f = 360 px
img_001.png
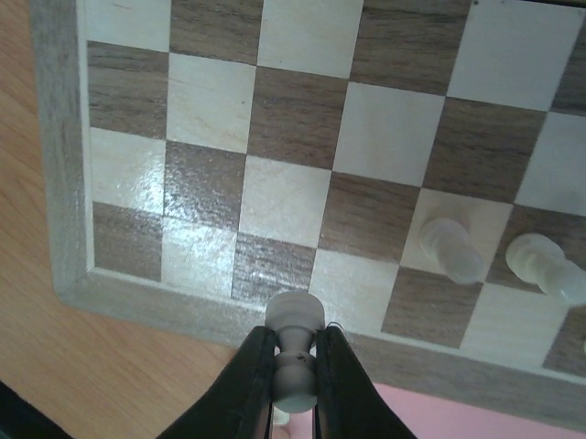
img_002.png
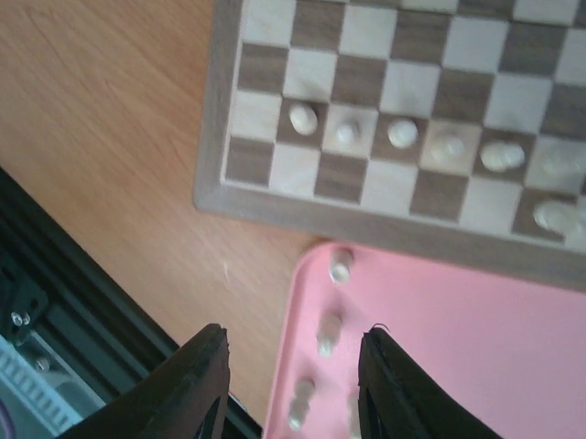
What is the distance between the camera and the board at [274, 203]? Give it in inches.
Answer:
The board at [274, 203] sits about 9.5in away.
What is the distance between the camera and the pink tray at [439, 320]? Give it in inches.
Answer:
Its depth is about 10.0in.
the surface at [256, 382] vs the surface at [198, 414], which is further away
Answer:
That would be the surface at [256, 382].
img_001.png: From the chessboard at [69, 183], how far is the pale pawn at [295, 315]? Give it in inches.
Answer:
My estimate is 4.4in.
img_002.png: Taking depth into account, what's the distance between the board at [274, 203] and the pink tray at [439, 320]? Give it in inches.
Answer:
Just about 5.7in.
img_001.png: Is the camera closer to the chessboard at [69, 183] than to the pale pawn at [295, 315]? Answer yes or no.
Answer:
no
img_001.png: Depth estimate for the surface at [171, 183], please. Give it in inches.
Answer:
I'd estimate 5.3in.
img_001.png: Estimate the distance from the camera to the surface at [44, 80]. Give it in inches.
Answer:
5.1in or so.
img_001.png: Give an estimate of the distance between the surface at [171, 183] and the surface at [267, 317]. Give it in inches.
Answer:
Estimated: 2.7in.
